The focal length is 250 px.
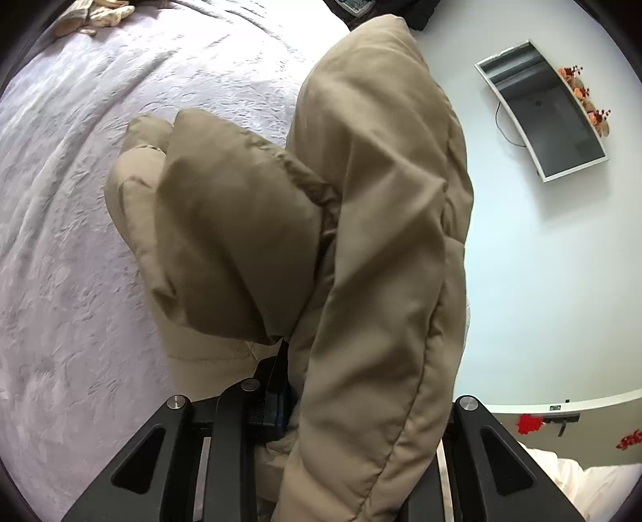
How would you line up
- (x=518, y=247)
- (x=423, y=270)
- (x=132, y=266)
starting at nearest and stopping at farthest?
(x=423, y=270) → (x=132, y=266) → (x=518, y=247)

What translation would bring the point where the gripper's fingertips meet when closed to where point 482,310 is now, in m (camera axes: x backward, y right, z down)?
(-0.989, 0.852, 0.158)

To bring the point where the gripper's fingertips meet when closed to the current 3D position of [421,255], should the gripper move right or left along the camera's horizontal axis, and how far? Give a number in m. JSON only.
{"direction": "right", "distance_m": 0.027}

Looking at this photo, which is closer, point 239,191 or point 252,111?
point 239,191

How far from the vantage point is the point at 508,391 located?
3.153ft

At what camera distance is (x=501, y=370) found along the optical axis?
39.61 inches

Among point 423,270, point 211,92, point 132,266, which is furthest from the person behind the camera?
point 211,92

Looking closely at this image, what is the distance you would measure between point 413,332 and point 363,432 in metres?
0.034

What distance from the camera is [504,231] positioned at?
1.013 metres

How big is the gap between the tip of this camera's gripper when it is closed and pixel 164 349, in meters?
0.206

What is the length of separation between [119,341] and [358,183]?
11.24 inches

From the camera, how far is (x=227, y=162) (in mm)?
72

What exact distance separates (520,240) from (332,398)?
1.342 meters

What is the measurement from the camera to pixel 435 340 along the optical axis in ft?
0.209

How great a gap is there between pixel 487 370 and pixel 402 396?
56.52 inches

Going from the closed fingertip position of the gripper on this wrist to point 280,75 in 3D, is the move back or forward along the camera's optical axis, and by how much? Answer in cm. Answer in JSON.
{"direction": "forward", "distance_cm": 27.5}

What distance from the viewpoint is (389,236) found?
0.203ft

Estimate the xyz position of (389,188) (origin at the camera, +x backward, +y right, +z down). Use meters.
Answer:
(-0.063, 0.018, -0.023)

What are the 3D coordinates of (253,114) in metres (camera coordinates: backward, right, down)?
(-0.357, -0.122, -0.278)

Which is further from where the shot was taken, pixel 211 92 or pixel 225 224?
pixel 211 92

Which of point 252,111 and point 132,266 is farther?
point 252,111

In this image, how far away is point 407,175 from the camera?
62 millimetres

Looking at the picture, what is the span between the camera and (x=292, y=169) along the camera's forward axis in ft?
0.250

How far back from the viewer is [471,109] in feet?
3.275

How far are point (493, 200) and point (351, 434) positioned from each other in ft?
4.579

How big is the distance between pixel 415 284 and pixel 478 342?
1395 millimetres

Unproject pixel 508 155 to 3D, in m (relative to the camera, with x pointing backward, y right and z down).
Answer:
(-0.918, 0.970, -0.618)
